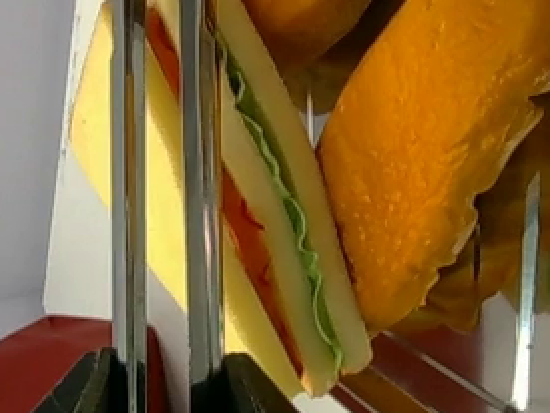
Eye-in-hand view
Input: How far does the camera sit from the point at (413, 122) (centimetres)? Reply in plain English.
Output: The distance between the lens and the point at (413, 122) is 23.3cm.
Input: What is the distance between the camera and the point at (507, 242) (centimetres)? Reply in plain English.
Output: From where the picture was taken, the point at (507, 242) is about 26.2cm away.
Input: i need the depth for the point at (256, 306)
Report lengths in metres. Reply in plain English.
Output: The distance between the lens and the point at (256, 306) is 0.257m.
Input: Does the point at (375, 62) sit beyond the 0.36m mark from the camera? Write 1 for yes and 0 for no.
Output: 0
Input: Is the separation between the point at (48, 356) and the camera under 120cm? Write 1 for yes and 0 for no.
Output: 1
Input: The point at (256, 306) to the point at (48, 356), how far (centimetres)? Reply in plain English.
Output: The 3D distance between the point at (256, 306) and the point at (48, 356) comes to 36.4cm.
